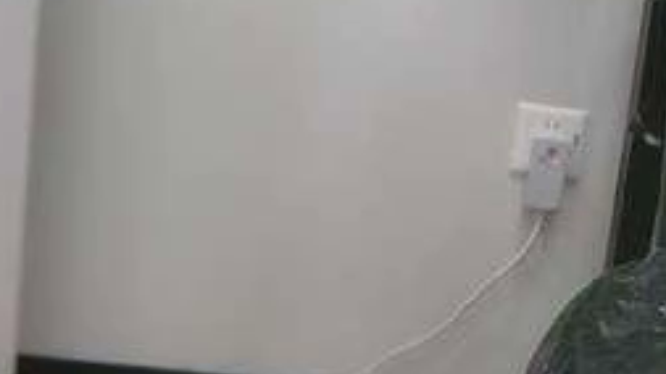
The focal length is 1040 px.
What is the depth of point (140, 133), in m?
1.227
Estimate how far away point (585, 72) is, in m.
1.250
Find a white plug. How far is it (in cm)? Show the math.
Position in the image: (548, 154)
Edge pixels: (542, 212), (554, 139)
Span in the image = √((554 - 542)² + (212 - 139)²) = 74 px
Real span ≈ 8.8 cm
Depth = focal length · real span / span in the image = 1040 · 8.8 / 74 = 123.7 cm
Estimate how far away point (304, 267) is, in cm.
126.6
